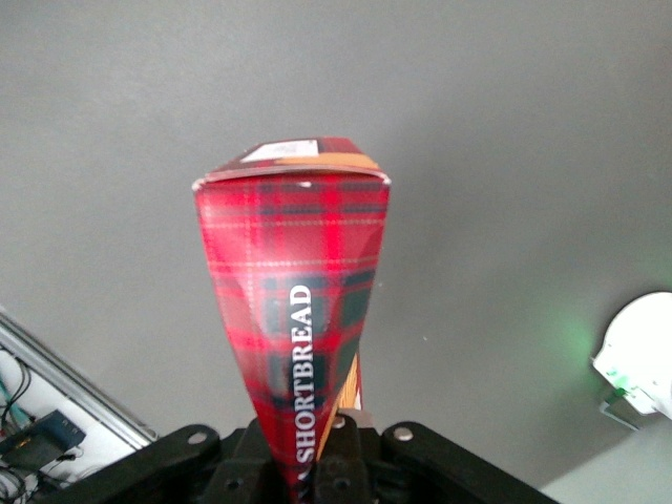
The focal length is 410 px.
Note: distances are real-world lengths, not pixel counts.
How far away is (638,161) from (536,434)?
1.502 ft

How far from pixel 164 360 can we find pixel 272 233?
53.2 cm

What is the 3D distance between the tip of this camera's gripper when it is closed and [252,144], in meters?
0.36

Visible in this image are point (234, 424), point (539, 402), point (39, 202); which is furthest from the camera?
point (539, 402)

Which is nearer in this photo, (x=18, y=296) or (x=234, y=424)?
(x=18, y=296)

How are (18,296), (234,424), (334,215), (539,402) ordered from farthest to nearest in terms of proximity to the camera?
(539,402)
(234,424)
(18,296)
(334,215)

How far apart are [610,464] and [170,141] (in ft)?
2.94

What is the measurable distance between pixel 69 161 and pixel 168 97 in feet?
0.44

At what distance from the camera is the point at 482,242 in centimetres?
54.7

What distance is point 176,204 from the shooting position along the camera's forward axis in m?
0.48

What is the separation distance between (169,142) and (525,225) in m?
0.46

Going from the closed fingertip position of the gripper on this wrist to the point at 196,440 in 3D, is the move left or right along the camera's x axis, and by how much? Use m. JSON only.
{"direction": "left", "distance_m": 0.025}

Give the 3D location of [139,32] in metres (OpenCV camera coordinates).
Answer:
(-0.205, -0.231, 0.415)

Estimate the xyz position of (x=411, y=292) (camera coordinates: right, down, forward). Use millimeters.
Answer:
(99, 48, 560)

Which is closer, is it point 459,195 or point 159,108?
point 159,108

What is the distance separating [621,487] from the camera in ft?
2.50

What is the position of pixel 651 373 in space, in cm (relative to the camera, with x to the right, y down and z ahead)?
(42.5, 15.8, 55.1)

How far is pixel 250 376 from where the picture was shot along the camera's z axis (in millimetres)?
101

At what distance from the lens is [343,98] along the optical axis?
1.510 feet

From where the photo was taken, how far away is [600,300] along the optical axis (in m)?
0.60

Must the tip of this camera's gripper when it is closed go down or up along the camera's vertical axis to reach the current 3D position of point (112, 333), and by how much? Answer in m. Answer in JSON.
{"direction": "down", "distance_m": 0.047}

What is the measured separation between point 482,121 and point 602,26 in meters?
0.17

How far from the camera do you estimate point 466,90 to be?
0.47 meters

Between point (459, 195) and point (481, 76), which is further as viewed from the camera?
point (459, 195)

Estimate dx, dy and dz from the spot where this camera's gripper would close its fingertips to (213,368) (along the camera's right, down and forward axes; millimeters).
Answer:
(-162, 101, 402)

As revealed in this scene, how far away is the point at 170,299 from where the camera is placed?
0.52 meters

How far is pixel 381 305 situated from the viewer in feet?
1.84
